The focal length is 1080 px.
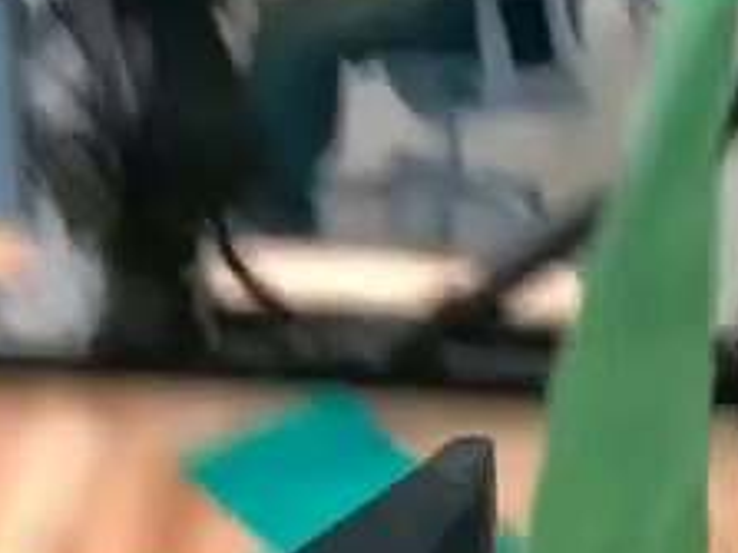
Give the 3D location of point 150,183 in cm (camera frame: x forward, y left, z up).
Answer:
(56.3, 10.5, 4.6)

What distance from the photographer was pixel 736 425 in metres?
0.635

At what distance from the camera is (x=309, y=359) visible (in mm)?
629

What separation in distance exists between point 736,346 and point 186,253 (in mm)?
323

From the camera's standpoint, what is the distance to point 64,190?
1.927ft

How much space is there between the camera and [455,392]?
2.085ft

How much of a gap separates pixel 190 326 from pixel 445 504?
552 millimetres

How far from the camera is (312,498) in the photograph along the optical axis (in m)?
0.544

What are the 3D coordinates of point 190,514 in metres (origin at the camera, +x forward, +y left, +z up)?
(0.536, 0.083, -0.115)

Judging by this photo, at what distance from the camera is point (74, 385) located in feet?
2.086

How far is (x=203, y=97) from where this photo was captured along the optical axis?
55.4 cm

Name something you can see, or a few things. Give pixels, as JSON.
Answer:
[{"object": "strip", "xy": [630, 352]}]

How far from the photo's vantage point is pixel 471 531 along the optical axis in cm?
8.5

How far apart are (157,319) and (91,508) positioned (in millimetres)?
117

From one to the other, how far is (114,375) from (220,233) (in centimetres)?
10.7
